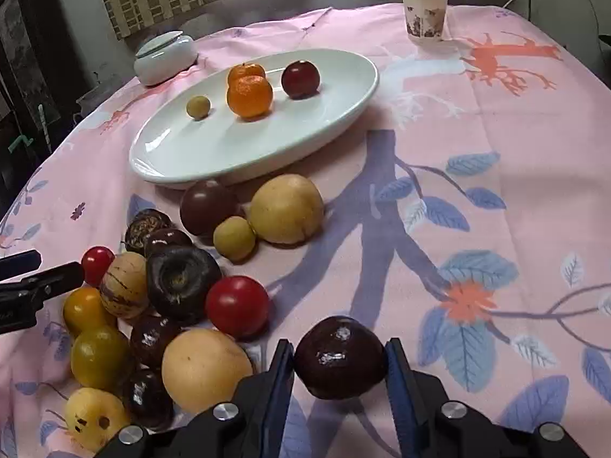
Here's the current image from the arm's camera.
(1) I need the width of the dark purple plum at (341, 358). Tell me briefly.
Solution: Best guess: 0.031 m.
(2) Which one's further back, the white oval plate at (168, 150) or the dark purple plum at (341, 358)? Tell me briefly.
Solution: Farther: the white oval plate
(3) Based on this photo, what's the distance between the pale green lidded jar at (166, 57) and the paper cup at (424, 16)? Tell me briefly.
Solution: I get 0.472 m.
